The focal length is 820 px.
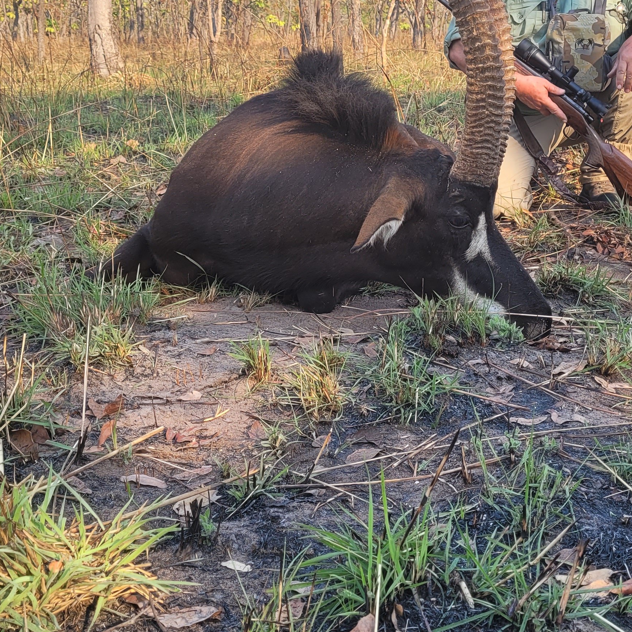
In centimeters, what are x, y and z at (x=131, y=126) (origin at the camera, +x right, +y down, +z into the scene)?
(-167, -171, 729)

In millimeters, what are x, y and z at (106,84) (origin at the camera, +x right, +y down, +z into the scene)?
(-2592, -2865, 9954)

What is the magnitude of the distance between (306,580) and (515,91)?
3.39 metres

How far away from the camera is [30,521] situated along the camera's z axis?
2.02 m

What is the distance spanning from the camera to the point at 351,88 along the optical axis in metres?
3.99

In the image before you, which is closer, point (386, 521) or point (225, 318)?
point (386, 521)

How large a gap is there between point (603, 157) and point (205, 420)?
330cm

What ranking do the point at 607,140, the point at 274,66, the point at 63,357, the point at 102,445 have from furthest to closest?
the point at 274,66
the point at 607,140
the point at 63,357
the point at 102,445

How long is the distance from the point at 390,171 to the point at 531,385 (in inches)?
48.1

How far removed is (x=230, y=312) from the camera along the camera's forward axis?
3945 millimetres

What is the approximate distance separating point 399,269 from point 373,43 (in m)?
20.1

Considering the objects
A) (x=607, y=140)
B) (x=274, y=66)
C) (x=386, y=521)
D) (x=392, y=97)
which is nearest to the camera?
(x=386, y=521)

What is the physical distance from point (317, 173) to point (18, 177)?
2855 mm

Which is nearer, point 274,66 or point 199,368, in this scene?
point 199,368

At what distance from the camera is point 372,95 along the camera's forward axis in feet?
12.9

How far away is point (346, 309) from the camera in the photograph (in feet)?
13.3

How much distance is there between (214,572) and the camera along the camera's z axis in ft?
6.92

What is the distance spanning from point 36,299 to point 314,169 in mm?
1395

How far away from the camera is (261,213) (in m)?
3.78

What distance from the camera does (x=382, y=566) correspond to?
6.56 ft

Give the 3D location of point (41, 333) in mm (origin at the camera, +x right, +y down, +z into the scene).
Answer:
(-1175, 73, 3522)

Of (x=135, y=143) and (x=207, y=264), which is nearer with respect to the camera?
(x=207, y=264)

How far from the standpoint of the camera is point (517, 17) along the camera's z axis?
5587 millimetres
